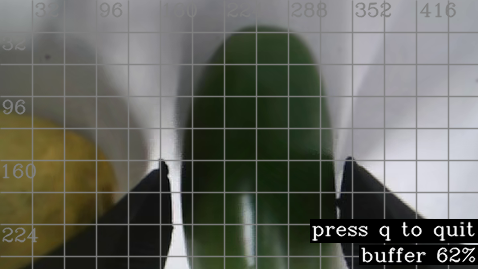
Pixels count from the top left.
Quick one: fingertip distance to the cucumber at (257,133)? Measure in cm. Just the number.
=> 2
